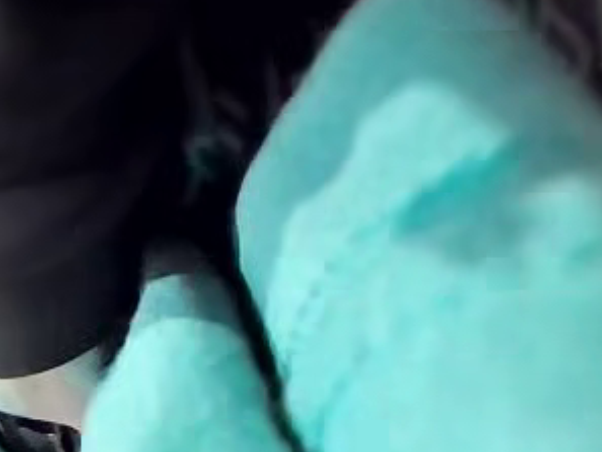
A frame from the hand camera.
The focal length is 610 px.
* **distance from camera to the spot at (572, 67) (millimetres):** 74
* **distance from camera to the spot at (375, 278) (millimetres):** 50
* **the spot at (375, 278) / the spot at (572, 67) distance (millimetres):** 39
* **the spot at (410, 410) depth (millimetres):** 45
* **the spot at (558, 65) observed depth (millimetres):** 57
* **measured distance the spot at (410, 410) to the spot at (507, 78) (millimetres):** 27
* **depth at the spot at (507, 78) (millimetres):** 53
